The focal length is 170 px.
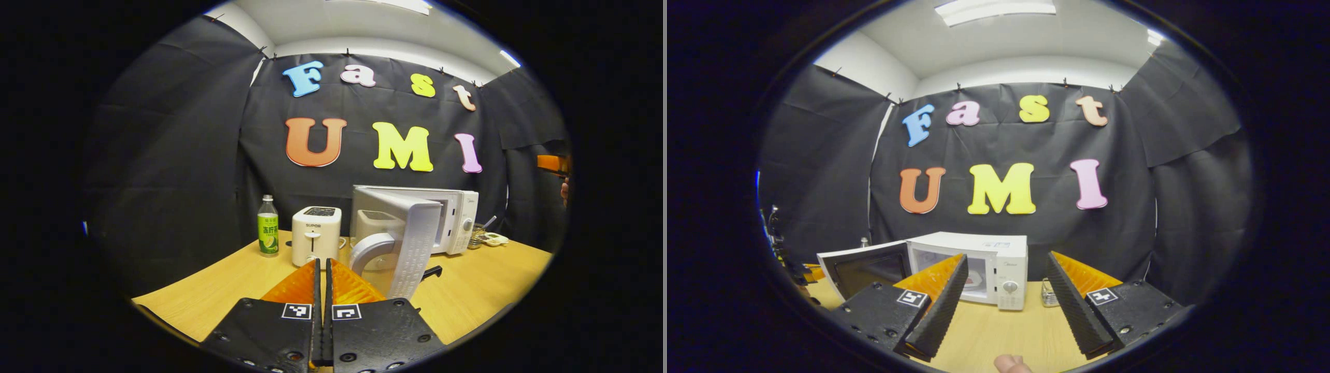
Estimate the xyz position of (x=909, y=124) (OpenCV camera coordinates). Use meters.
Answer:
(-0.645, -0.533, 0.956)

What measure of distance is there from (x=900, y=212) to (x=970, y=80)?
4.854 feet

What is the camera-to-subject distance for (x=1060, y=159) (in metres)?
0.834

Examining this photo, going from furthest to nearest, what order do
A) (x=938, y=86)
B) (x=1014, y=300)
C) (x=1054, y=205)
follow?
(x=938, y=86), (x=1054, y=205), (x=1014, y=300)

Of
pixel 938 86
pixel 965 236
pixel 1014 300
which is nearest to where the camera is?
pixel 1014 300

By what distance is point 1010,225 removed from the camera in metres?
0.805

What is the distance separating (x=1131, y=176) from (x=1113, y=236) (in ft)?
1.269

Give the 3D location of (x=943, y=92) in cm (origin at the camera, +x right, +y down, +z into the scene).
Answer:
(-43.0, -84.0, 100.2)

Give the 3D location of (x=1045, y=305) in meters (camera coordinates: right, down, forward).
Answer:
(0.150, 0.441, 0.413)

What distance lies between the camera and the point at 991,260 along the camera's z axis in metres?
0.442

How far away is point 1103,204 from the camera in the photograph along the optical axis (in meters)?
0.738

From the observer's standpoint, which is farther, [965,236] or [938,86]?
[938,86]

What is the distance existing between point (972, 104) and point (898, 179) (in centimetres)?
74.6

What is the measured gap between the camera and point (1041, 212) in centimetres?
79.5

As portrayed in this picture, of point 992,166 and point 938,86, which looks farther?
point 938,86

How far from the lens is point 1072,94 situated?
899 mm

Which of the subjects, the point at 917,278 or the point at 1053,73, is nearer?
the point at 917,278

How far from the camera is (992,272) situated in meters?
0.438

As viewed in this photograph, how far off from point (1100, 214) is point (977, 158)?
0.758 meters

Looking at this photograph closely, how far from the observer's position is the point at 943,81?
134.9cm

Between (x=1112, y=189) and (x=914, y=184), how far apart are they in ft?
3.660

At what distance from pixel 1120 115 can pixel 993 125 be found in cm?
86.3

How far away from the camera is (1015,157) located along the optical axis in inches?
34.67
